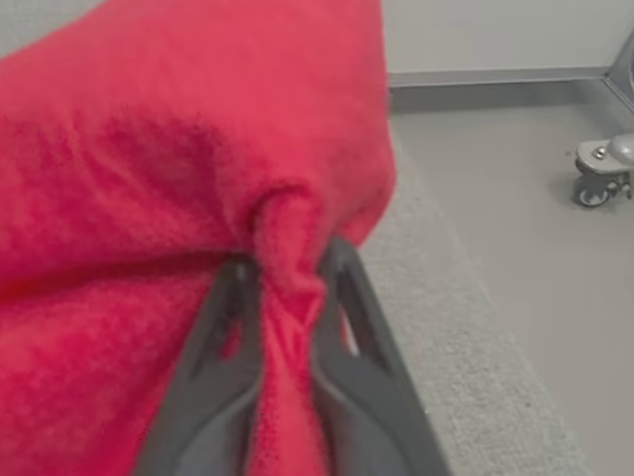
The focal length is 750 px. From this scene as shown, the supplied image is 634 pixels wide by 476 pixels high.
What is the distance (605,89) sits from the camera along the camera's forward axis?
0.93 meters

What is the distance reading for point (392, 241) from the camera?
0.26 m

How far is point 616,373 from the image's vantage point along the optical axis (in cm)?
68.4

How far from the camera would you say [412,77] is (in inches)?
32.37

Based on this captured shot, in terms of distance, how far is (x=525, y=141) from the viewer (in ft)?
2.89

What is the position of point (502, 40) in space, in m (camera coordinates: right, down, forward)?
(0.202, -0.218, 0.822)

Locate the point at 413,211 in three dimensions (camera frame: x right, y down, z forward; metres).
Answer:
(0.035, -0.010, 0.274)

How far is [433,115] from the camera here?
2.871 ft

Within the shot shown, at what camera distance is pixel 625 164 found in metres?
0.81

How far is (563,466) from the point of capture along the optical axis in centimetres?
21.3

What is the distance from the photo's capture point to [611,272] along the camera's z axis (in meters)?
0.77
